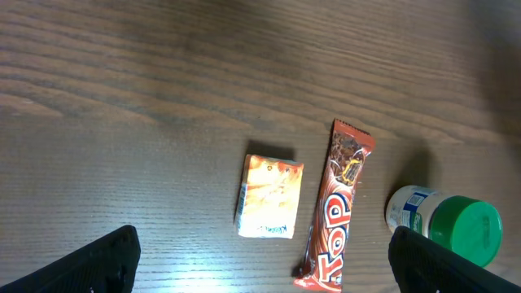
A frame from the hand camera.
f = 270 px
**Is the jar leftward or rightward of the gripper?
[A] left [B] right**
B

**how far till the fingertips are even with the jar
[A] 7.2 centimeters [B] 11.1 centimeters**
B

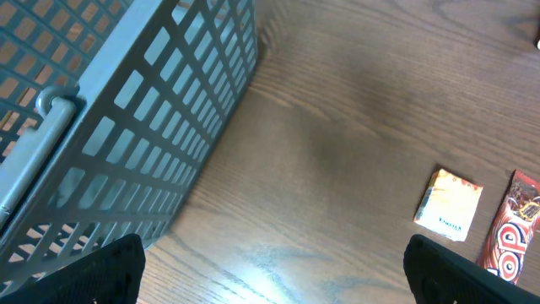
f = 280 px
**Is the snack packet at <515, 225> leftward or rightward of the gripper?
[A] left [B] right**
B

**how far till the fingertips are even with the snack packet at <515, 225>
[A] 8.6 centimeters [B] 38.6 centimeters [C] 4.1 centimeters [D] 18.2 centimeters**
D

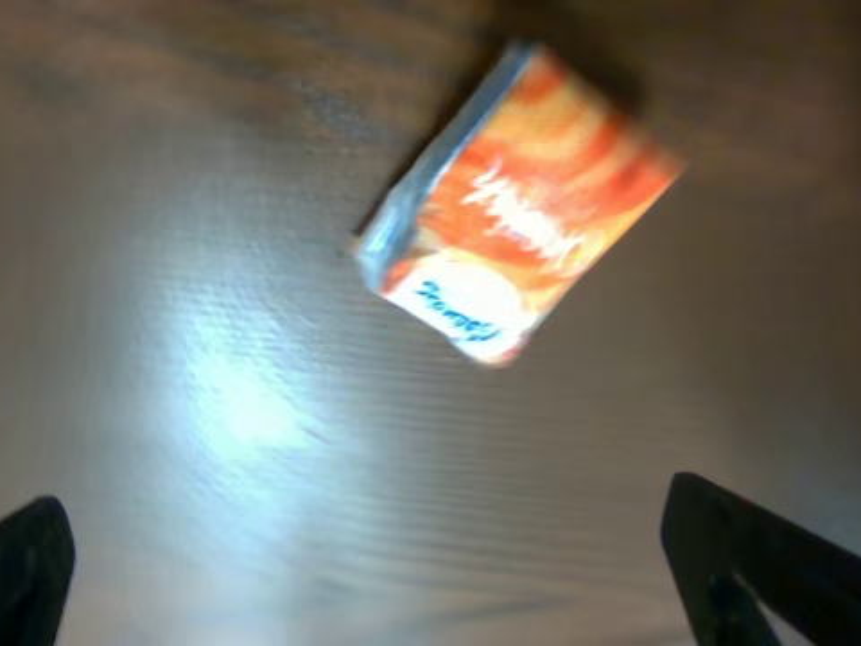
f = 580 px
**Is the snack packet leftward or rightward of the gripper?
[A] right [B] left**
A

**how far till the fingertips are even with the snack packet
[A] 16.2 centimeters [B] 33.9 centimeters [C] 7.7 centimeters [D] 71.1 centimeters**
C

